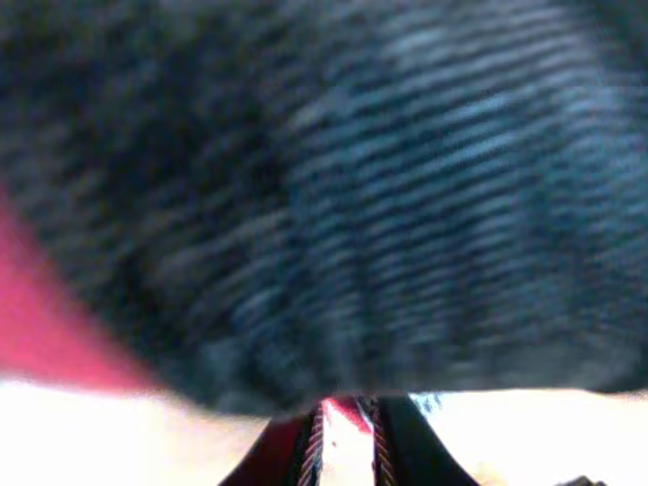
Q1. Give me the range from the camera to the surface at (249,398). I need it in cm. Tell me briefly.
A1. Maybe 7.5 centimetres.

Q2. I'd like the distance from the camera to the surface at (401,396). I need it in cm. Tell me briefly.
A2. Roughly 7.8 centimetres from the viewpoint.

Q3. What's the camera depth reading for the surface at (380,393) (cm)? Tell me briefly.
A3. Roughly 7.8 centimetres from the viewpoint.

